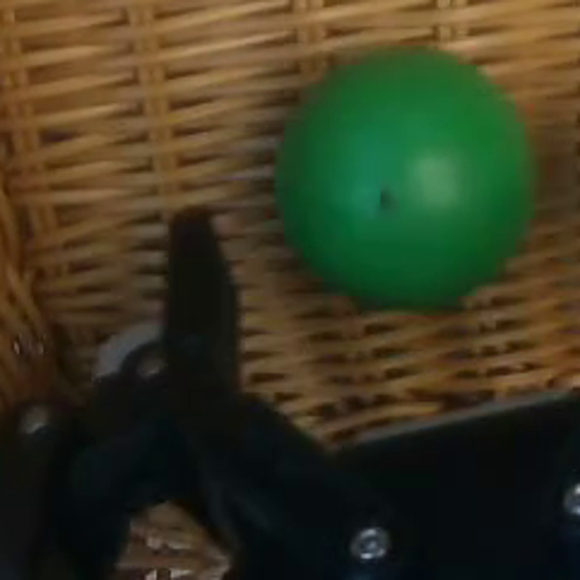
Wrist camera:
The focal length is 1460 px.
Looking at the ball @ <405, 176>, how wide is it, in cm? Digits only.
4.6
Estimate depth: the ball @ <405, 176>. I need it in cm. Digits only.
24.9
